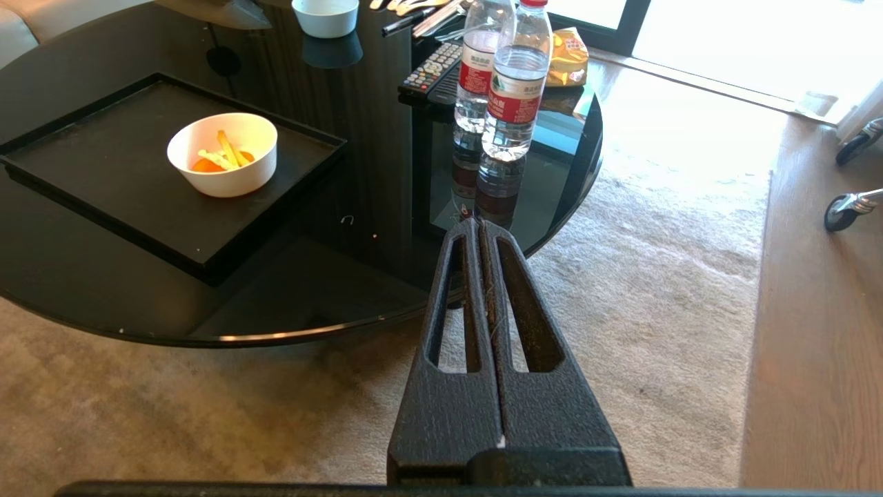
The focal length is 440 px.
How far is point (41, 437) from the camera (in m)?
0.73
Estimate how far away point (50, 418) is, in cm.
75.4
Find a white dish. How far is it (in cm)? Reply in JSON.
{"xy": [252, 133], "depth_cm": 54.8}
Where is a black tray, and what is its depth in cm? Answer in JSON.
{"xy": [90, 159], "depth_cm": 55.3}
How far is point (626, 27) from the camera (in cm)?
172.4
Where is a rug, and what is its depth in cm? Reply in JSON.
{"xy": [121, 409], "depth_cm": 77.2}
